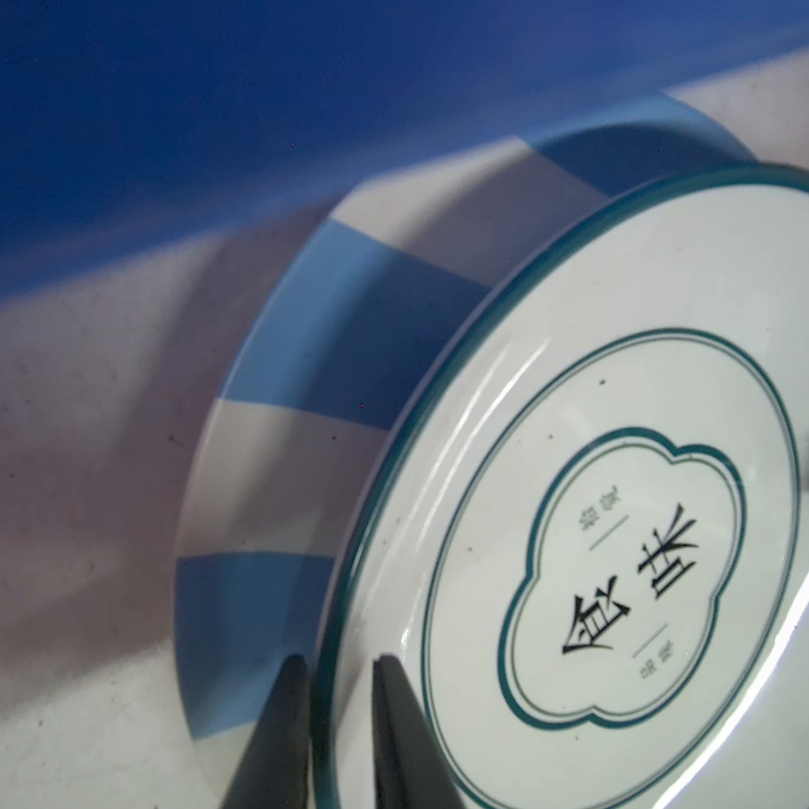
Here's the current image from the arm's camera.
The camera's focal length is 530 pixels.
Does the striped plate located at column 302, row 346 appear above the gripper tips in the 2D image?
Yes.
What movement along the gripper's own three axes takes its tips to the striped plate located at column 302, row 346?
I'd say 6mm left, 49mm up and 31mm forward.
